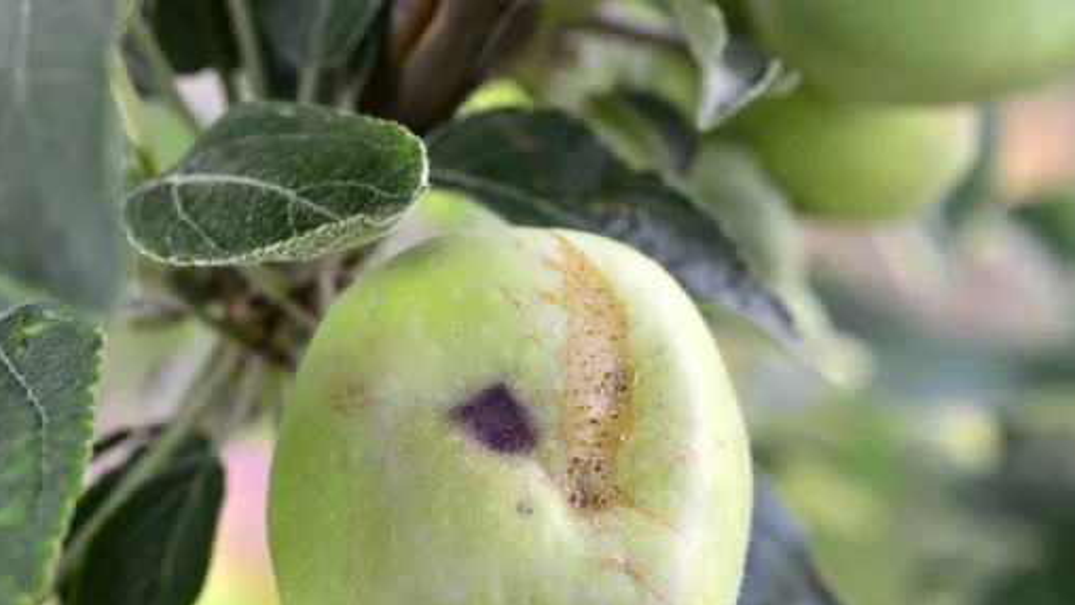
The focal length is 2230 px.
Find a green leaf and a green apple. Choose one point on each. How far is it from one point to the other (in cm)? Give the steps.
Green leaf: pixel (599, 202), depth ≈ 27.4 cm
Green apple: pixel (511, 510), depth ≈ 20.6 cm
Offset across the image ≈ 3.7 cm
Depth offset = 27.4 − 20.6 = 6.8 cm
Total distance = √(offset across the image² + depth offset²) = √(3.7² + 6.8²) = 7.7 cm
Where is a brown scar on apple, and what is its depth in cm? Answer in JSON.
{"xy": [593, 383], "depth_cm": 21.6}
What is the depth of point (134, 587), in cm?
27.6
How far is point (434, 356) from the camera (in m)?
0.21
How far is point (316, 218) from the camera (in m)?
0.22
